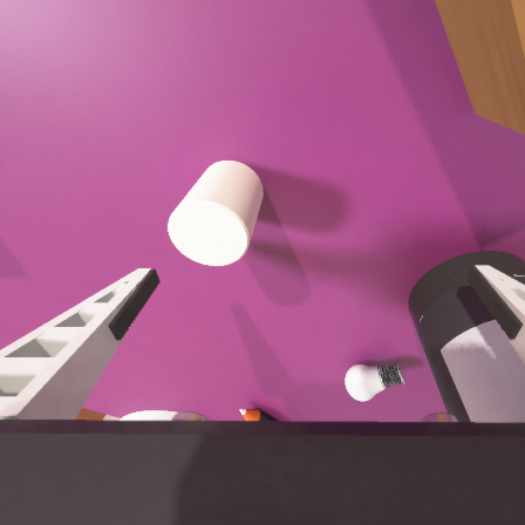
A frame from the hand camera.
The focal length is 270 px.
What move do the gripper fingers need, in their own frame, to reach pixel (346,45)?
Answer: Approximately 0.9 cm right, 6.4 cm up and 2.4 cm forward.
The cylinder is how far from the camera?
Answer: Estimated at 7.3 cm.
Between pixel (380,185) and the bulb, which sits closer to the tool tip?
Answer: Go with pixel (380,185).
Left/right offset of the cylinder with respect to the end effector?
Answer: 2.5 cm left.
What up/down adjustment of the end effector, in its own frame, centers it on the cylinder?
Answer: Jog 2.4 cm up.
